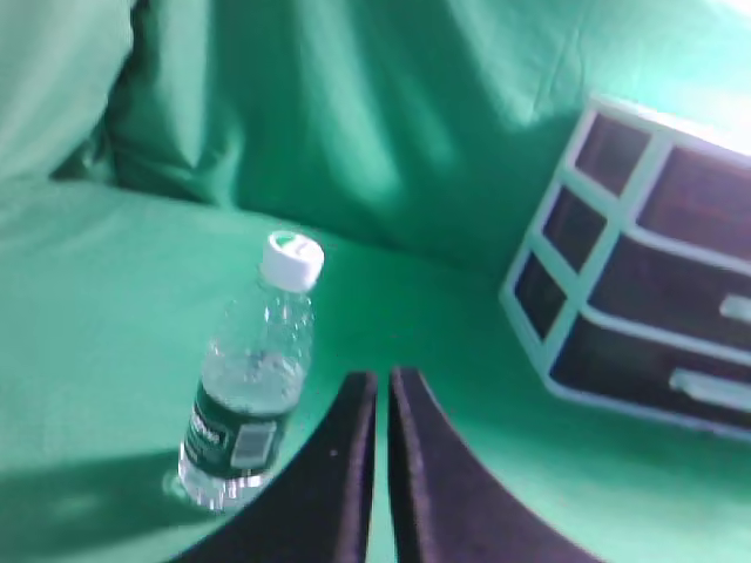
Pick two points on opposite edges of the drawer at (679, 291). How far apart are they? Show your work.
Physical span ≈ 7.5 cm
Opposite edges: (667, 329), (690, 260)
Span in pixels = √((690 - 667)² + (329 - 260)²) = 73 px
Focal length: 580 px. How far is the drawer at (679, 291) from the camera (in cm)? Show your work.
Depth = focal length × physical span / span in pixels = 580 × 7.5 / 73 = 59.6 cm
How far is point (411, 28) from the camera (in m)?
0.681
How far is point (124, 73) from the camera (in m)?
0.668
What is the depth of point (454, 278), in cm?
81.1
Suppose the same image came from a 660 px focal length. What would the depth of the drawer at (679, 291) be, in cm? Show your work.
Depth = focal length × physical span / span in pixels = 660 × 7.5 / 73 = 67.8 cm
